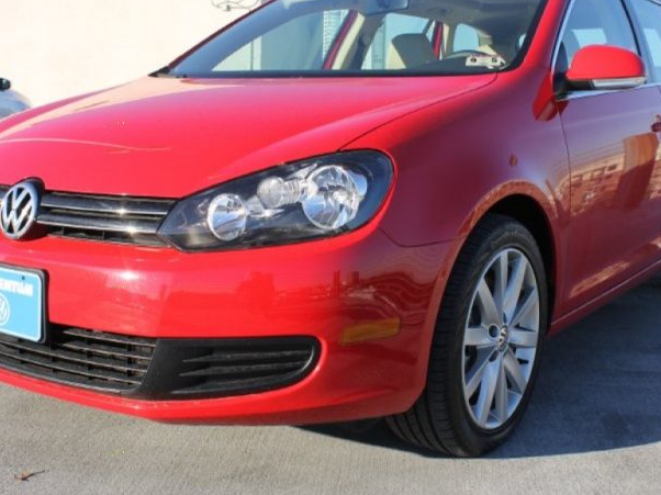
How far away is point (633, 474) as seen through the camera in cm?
267

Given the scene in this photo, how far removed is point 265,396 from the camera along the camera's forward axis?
2.29 metres

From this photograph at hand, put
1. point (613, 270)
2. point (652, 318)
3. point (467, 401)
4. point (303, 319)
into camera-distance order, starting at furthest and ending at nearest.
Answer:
point (652, 318)
point (613, 270)
point (467, 401)
point (303, 319)

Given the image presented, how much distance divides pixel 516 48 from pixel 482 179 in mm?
812

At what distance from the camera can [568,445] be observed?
2870mm

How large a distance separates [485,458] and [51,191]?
1.47 meters

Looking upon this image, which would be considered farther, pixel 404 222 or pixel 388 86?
pixel 388 86

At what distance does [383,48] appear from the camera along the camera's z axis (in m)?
3.61

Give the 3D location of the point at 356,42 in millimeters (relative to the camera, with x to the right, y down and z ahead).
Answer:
(107, -852, 3786)

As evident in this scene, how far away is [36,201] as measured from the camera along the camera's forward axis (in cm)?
244

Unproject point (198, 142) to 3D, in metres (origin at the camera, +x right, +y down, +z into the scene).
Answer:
(-0.36, -0.29, 2.49)

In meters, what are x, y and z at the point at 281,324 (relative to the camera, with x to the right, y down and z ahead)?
(-0.12, 0.18, 2.21)

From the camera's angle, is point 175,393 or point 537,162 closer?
point 175,393

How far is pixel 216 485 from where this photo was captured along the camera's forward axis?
8.33 ft

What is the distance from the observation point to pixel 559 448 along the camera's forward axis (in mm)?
2848

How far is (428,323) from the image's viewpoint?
2.39 meters

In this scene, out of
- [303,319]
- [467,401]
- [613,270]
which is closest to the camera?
[303,319]

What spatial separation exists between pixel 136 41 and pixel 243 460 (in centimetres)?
1349

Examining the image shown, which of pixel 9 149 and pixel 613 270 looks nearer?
pixel 9 149

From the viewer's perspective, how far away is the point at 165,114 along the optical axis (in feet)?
9.10

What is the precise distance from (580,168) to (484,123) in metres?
0.60

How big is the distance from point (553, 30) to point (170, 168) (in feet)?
5.13

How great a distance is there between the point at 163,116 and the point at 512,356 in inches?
51.2
